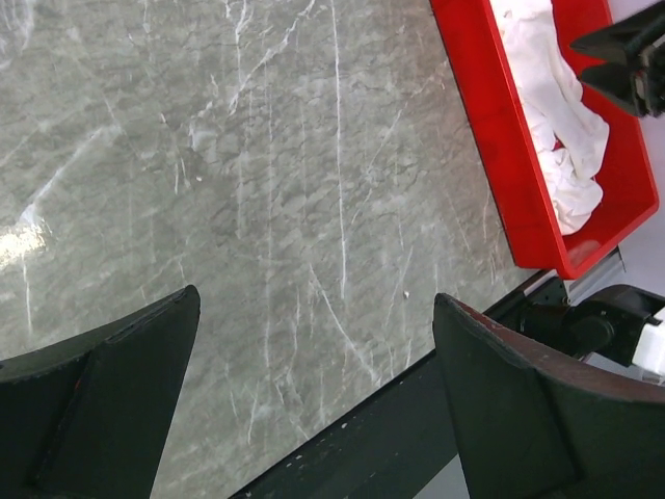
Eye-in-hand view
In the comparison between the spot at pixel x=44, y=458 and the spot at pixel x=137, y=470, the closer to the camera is the spot at pixel x=44, y=458.
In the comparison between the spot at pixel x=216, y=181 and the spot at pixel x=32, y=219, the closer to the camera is the spot at pixel x=32, y=219.
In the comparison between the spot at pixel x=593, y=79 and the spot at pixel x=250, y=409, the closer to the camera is the spot at pixel x=250, y=409.
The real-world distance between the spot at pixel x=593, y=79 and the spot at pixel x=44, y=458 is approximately 53.5 centimeters.
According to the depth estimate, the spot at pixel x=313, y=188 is 39.6 centimeters from the camera.
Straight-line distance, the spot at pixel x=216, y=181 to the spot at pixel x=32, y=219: 13.5 centimeters.
